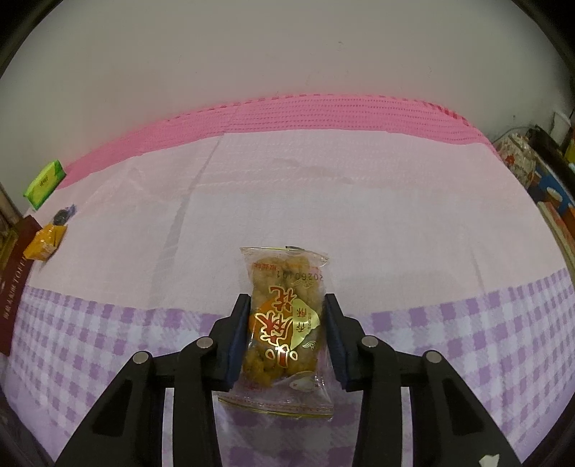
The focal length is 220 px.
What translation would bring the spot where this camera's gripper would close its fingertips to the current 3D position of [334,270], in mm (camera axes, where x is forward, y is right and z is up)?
(12, 30, 20)

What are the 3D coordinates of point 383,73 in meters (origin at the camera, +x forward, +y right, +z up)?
(0.303, 0.187, 0.333)

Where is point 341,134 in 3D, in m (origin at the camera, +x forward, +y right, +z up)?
(0.253, 0.070, 0.141)

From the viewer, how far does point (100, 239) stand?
0.178 m

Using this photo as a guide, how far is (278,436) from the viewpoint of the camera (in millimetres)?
83

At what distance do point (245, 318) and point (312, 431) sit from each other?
71mm

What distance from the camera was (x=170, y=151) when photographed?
10.70 inches

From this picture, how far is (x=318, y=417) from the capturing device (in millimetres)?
85

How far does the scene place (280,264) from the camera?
12.5 cm

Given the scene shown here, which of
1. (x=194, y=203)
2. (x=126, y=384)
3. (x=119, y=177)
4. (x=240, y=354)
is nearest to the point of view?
(x=126, y=384)

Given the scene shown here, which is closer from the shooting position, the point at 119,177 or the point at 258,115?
the point at 119,177

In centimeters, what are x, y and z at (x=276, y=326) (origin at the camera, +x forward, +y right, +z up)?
(10.0, -0.5, -3.8)

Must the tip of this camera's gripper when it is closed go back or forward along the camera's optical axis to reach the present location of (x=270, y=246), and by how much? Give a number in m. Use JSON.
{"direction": "forward", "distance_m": 0.026}

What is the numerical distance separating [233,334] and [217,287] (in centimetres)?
5.9

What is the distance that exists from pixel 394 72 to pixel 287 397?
19.93 inches

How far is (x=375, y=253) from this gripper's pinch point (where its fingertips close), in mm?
71

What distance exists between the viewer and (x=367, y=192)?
185mm

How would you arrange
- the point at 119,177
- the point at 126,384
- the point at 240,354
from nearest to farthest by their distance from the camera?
the point at 126,384
the point at 240,354
the point at 119,177

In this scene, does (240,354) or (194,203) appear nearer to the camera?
(240,354)

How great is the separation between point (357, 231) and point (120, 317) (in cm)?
19.2

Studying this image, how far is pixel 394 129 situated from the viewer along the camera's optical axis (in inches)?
10.53

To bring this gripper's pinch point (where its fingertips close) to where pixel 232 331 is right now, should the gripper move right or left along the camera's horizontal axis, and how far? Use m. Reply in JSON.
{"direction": "left", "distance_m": 0.024}

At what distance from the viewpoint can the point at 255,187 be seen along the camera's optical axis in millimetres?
197

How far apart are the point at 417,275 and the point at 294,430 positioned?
0.404 ft

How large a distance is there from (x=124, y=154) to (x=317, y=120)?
342 mm

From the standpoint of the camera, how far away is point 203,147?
0.855 ft

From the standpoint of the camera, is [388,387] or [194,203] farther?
[194,203]
